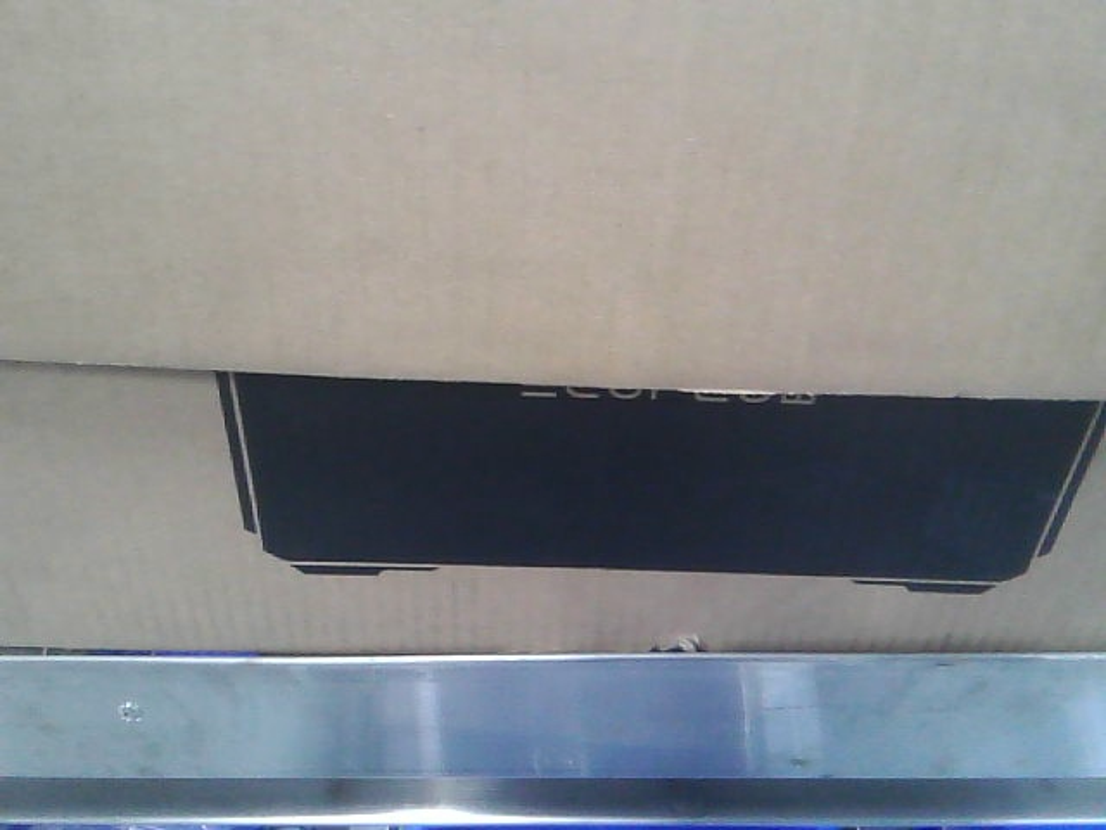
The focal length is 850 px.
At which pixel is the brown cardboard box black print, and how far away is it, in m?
(419, 384), 0.240 m
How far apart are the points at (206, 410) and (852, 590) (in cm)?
21.0
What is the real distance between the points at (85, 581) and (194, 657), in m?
0.04
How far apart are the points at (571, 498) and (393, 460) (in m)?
0.06
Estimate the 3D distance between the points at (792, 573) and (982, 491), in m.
0.06
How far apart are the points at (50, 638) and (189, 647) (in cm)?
4.7
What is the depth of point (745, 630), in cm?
28.9
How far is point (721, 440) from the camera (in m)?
0.25
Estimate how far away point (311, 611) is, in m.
0.28
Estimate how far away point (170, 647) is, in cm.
29.2
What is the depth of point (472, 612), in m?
0.28
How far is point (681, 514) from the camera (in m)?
0.26
